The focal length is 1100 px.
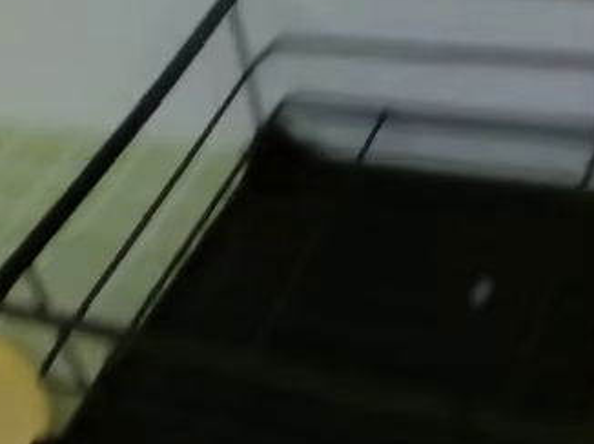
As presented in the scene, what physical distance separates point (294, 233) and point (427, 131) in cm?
10.4

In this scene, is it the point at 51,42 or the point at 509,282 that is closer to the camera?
the point at 509,282

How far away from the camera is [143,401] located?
52.8 cm

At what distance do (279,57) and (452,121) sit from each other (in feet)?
0.35

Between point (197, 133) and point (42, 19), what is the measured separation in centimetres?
12.1

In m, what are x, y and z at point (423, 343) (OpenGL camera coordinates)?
(0.061, -0.059, -0.543)

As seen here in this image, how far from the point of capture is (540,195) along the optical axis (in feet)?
2.00

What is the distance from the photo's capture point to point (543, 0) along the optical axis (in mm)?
586

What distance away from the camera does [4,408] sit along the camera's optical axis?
1.776 ft

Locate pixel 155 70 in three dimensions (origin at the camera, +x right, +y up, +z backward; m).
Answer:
(-0.088, 0.095, -0.693)

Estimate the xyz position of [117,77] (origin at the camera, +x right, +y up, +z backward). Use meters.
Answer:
(-0.115, 0.093, -0.708)

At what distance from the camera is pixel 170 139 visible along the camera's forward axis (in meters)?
0.71

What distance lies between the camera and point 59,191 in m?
0.68

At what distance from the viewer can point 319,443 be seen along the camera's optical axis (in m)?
0.50

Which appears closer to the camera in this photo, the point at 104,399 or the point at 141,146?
the point at 104,399

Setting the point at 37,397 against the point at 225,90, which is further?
the point at 225,90

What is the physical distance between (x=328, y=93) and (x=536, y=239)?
15.7 cm

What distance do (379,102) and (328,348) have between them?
0.18 metres

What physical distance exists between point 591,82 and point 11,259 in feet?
1.06

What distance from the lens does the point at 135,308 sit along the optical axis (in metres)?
0.59

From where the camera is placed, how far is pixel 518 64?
615 millimetres
